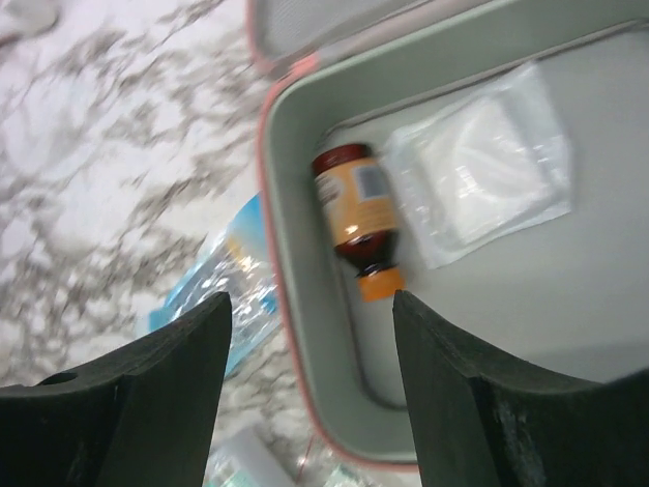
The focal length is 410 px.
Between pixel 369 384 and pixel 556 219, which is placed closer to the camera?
pixel 556 219

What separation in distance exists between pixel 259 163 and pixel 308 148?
6.4cm

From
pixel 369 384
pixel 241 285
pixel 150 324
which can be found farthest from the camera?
pixel 150 324

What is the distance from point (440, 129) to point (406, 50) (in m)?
0.07

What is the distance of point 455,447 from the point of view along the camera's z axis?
7.7 centimetres

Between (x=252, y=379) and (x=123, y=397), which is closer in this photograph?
(x=123, y=397)

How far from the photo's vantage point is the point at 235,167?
1.129 feet

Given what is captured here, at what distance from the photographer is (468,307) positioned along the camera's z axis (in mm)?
273

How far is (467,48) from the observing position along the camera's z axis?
0.23 m

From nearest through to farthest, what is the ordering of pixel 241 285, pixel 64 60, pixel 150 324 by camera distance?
pixel 241 285
pixel 150 324
pixel 64 60

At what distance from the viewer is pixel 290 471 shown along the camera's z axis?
1.032 ft

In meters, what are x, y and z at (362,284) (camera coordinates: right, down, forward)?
(0.024, 0.026, 0.260)

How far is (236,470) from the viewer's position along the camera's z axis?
11.35 inches

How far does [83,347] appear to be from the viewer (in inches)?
15.70

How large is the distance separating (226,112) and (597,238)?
0.965 feet

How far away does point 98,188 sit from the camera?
40.1 centimetres

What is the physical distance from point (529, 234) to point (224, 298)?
208 millimetres

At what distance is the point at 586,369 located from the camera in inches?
9.51

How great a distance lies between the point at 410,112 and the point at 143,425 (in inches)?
10.53

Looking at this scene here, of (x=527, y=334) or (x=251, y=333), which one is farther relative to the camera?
(x=251, y=333)

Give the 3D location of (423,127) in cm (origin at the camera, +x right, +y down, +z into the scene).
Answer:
(6.9, -8.0, 28.2)

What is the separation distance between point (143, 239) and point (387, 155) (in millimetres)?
237

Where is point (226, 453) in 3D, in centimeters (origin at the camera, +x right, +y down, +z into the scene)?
(-7.5, 15.9, 30.5)
